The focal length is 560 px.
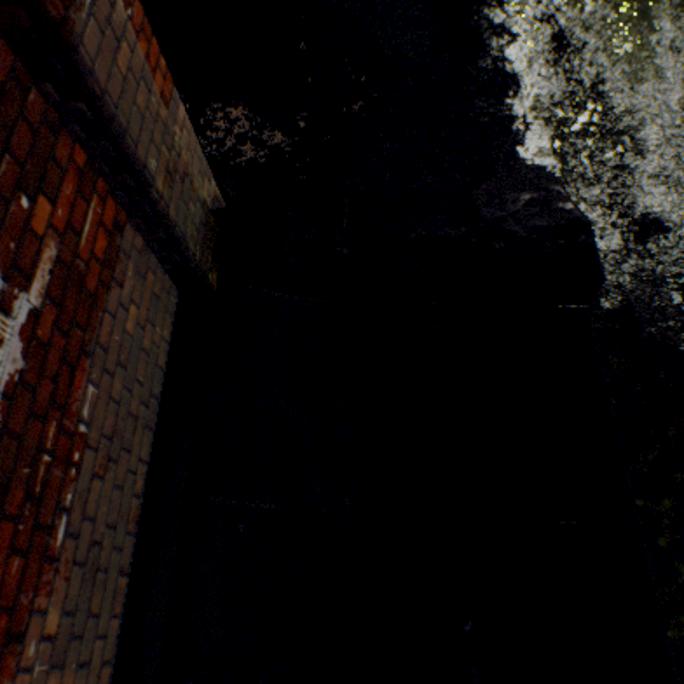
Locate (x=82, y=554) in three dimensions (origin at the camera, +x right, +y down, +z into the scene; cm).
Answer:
(-96, 78, 201)

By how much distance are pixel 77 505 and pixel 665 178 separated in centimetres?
1094

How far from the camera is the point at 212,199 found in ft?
10.9

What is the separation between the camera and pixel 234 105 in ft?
16.3

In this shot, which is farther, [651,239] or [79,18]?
[651,239]

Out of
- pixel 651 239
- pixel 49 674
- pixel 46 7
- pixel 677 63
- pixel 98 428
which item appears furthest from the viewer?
pixel 677 63

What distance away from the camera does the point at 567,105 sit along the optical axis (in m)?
11.1

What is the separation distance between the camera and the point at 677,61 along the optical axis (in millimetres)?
10686

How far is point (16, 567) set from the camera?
164cm

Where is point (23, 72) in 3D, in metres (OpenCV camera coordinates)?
(-1.05, -0.89, 1.70)

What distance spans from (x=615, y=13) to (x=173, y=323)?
12826mm

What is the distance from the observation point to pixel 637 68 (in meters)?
11.0

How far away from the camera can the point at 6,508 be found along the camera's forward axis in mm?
1598

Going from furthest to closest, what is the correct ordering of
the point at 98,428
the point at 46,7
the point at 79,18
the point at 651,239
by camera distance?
the point at 651,239 → the point at 98,428 → the point at 79,18 → the point at 46,7

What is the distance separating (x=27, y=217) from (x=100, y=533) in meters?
1.23

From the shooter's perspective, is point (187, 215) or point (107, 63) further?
point (187, 215)

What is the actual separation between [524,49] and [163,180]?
39.1ft

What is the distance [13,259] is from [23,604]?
1.07 metres

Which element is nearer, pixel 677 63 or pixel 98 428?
pixel 98 428

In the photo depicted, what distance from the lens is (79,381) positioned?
2.00 metres

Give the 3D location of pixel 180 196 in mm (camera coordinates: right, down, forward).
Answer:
(-780, -700, 2568)

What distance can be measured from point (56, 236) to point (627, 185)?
10.4m

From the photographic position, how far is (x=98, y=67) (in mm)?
1795
